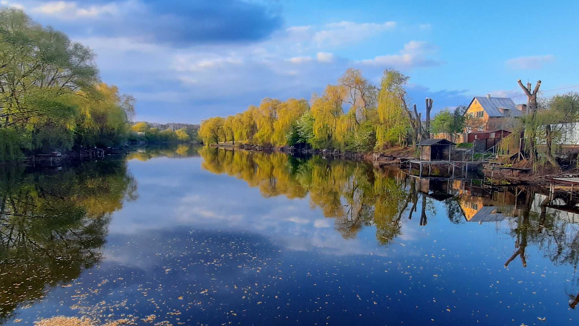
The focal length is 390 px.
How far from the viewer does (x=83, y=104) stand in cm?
3899

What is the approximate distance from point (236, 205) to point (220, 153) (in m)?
49.3

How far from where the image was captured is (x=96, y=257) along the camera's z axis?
9.18 m

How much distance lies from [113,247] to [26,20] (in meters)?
31.5

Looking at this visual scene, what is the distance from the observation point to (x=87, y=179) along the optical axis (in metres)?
25.0

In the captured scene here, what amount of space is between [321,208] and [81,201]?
33.2ft

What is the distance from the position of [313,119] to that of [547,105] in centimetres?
3678

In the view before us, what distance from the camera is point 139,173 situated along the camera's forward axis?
29870mm

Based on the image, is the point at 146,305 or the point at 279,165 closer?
the point at 146,305

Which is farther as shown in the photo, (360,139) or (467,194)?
(360,139)

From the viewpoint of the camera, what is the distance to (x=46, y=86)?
35371 millimetres

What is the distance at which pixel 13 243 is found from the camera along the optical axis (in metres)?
10.1

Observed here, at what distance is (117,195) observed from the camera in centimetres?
1863

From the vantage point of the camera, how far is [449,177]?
93.6ft

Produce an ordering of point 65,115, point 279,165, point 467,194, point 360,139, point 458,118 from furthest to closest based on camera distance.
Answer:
1. point 458,118
2. point 360,139
3. point 279,165
4. point 65,115
5. point 467,194

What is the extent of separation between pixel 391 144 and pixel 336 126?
285 inches

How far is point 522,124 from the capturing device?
955 inches

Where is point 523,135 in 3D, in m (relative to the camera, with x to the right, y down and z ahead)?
(15.34, -1.75, 24.92)

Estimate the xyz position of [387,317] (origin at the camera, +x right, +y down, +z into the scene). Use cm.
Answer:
(160, 252, 612)

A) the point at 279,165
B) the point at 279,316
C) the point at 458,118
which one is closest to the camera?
the point at 279,316

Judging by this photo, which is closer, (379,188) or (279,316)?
(279,316)

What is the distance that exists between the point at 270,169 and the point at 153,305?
28.0 m

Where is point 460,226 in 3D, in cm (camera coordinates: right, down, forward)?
(587, 217, 1294)
